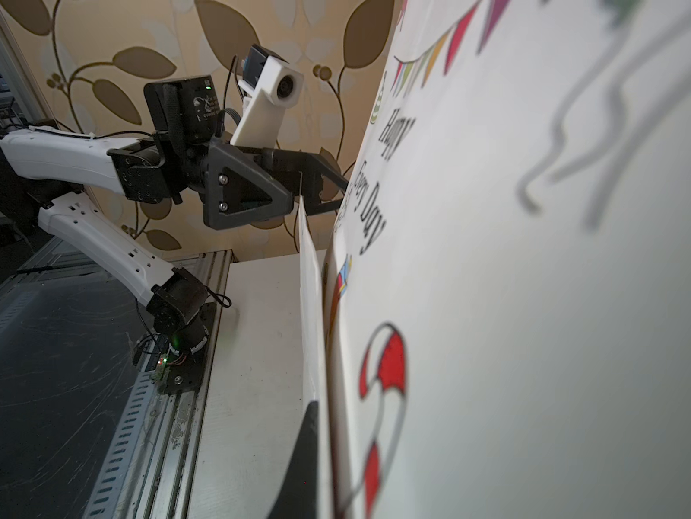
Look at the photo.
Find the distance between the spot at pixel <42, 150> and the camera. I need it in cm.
31.5 cm

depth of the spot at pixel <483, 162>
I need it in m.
0.053 m

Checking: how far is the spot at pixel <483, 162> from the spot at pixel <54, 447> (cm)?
66.2 cm

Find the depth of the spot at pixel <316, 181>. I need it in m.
0.324 m

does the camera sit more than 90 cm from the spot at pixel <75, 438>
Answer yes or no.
no

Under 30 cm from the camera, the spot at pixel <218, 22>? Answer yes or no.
no

